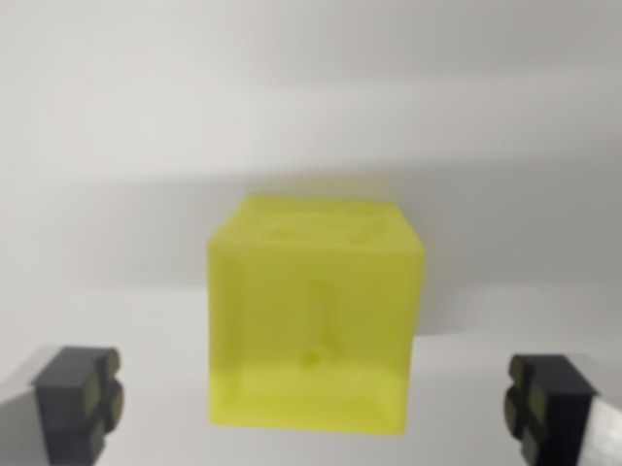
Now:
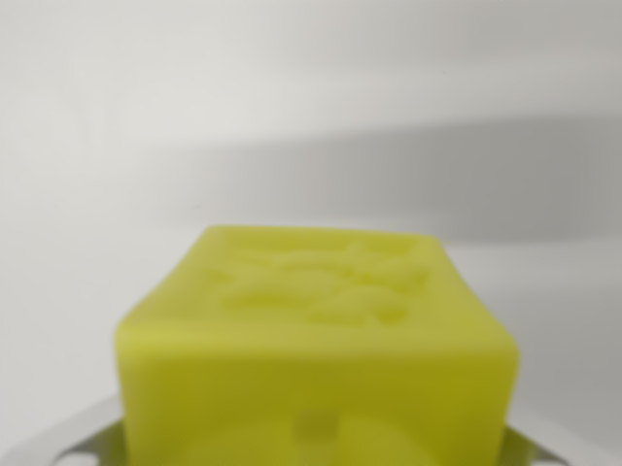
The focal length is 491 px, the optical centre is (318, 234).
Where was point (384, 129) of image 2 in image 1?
[406, 164]
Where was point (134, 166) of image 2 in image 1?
[51, 214]
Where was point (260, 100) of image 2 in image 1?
[229, 122]
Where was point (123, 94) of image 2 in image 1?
[32, 114]
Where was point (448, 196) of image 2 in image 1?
[495, 256]
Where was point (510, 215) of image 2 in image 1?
[583, 282]
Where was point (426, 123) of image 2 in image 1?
[466, 156]
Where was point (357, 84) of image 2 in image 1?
[367, 100]
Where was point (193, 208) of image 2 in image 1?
[137, 271]
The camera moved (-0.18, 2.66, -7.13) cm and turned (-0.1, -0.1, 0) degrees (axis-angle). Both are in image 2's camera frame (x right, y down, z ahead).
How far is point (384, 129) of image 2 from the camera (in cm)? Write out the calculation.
Same point in image 1: (406, 164)
Lens distortion: small
With the camera's turn undone = (406, 164) rotated by (0.1, 0.1, 0) degrees = (407, 163)
Disparity in y = 163 − 129 = 34 px
Pixels from centre = 163 − 234 = -71 px
Depth = (focal length × move down − pixels from centre × move ahead) / disparity = (491 × 2.66 − (-71) × (-7.13)) / 34 = (1306.06 − 506.23) / 34 = 799.83 / 34 = 23.5 cm
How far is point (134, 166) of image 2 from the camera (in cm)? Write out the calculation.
Same point in image 1: (51, 214)
Lens distortion: small
With the camera's turn undone = (51, 214) rotated by (0.1, 0.1, 0) degrees = (52, 213)
Disparity in x = 52 − 134 = -82 px
Pixels from centre = 52 − 318 = -266 px
Depth = (focal length × move right − pixels from centre × move ahead) / disparity = (491 × (-0.18) − (-266) × (-7.13)) / (-82) = (-88.38 − 1896.58) / (-82) = -1984.96 / (-82) = 24.2 cm
